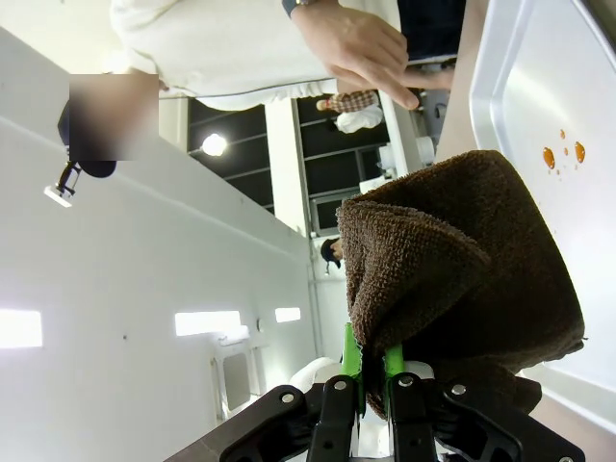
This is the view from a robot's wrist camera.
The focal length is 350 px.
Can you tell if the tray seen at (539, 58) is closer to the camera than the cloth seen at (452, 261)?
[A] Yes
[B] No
B
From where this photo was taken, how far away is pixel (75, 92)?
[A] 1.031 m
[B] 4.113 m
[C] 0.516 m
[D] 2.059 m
C
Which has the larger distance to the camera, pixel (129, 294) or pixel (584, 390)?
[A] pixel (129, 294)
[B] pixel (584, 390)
A
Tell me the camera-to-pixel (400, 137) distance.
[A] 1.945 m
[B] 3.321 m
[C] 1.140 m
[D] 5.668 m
A
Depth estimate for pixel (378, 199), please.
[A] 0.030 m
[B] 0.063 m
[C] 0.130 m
C
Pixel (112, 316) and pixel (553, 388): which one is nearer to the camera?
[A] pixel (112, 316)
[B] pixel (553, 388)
B
